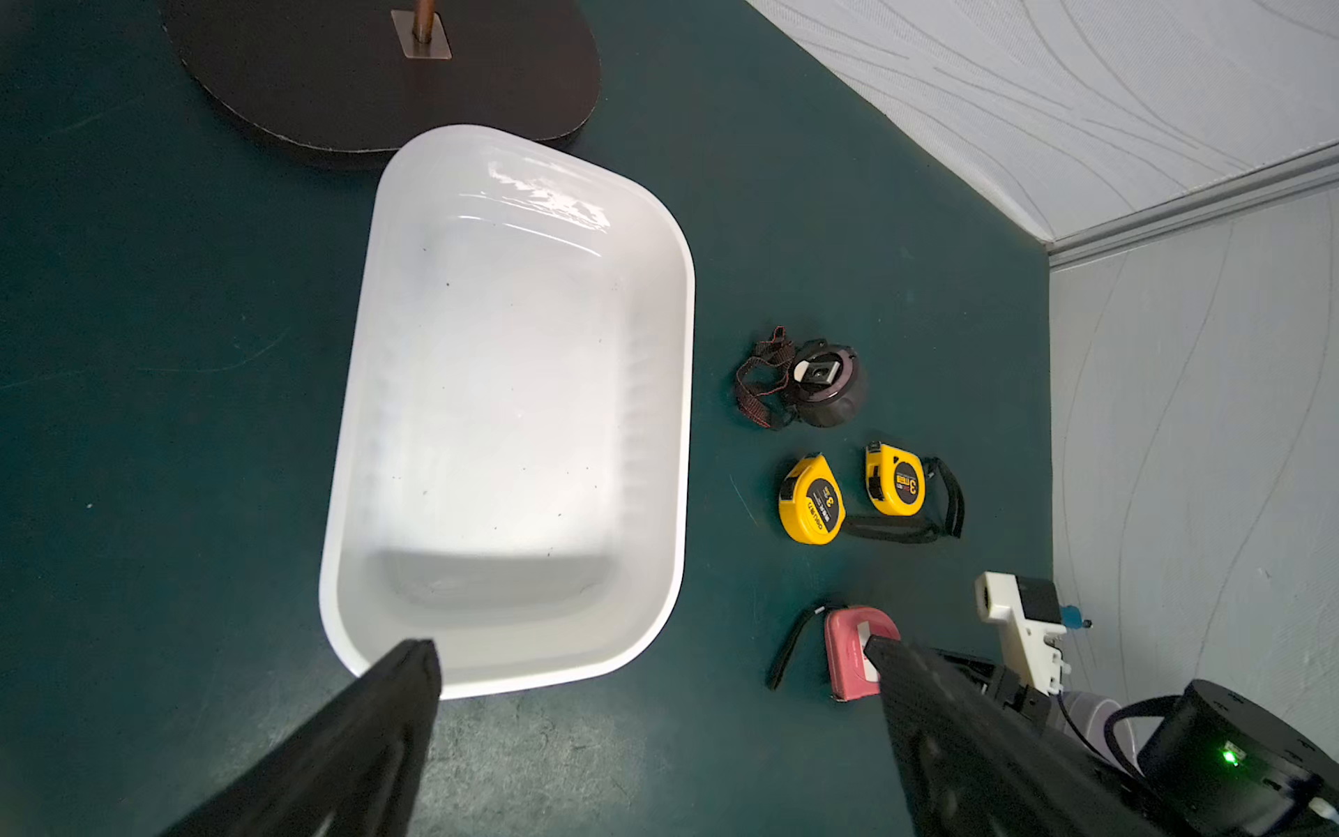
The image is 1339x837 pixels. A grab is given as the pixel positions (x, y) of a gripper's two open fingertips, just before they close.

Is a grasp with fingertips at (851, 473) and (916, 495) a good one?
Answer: Yes

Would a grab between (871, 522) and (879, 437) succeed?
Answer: Yes

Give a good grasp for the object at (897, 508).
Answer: [[897, 541], [900, 444]]

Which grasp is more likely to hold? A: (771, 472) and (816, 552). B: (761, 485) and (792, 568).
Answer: A

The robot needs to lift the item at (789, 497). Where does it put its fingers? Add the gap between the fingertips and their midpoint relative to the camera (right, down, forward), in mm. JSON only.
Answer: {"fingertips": [[785, 451], [818, 552]], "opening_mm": 80, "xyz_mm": [109, 70, 370]}

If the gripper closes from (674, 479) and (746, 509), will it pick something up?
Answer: No

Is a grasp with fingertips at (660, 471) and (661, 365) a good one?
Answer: No

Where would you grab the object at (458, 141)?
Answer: [[621, 386], [697, 446]]

